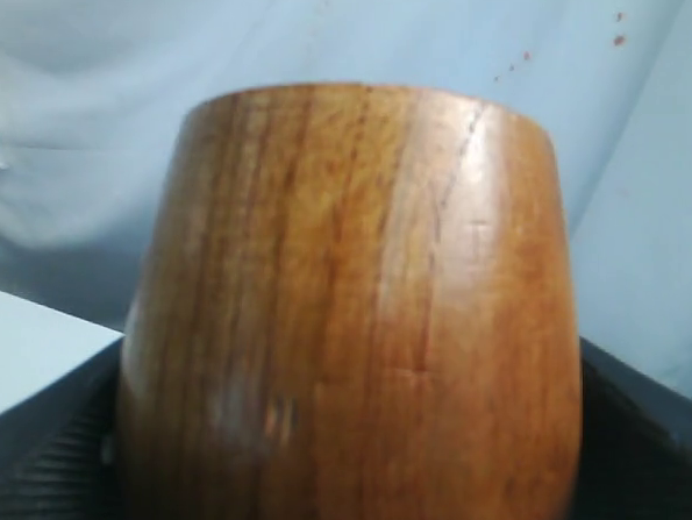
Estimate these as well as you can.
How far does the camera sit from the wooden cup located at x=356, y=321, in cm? 7.0 centimetres or so.
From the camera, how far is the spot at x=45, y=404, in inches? That's 3.2 inches.
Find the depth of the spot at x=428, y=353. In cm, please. The spot at x=428, y=353 sits about 7.1 centimetres away.
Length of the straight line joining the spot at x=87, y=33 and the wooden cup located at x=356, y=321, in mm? It's about 708 millimetres.
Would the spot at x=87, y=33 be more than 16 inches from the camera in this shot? Yes.
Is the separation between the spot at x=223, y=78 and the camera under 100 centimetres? Yes.
